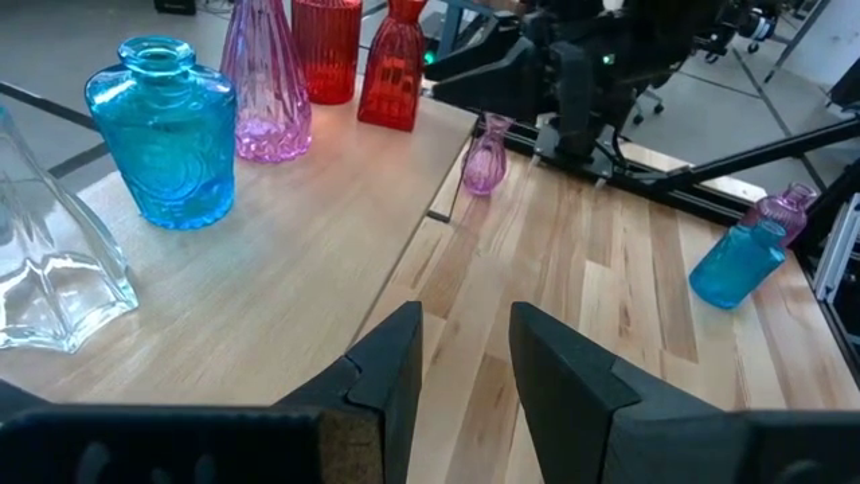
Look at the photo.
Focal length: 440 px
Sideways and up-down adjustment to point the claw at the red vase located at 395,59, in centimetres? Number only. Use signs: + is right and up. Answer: [-4.2, +7.8]
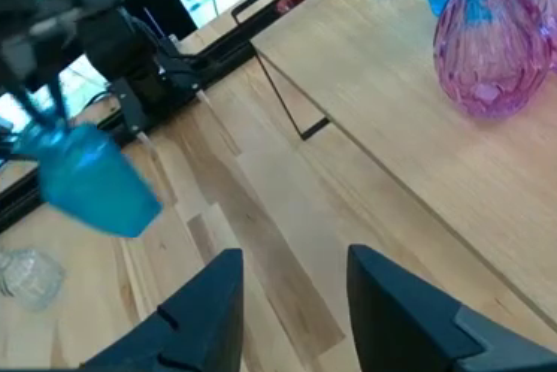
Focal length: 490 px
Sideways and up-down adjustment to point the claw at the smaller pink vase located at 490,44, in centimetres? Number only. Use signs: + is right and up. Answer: [+11.5, +3.6]
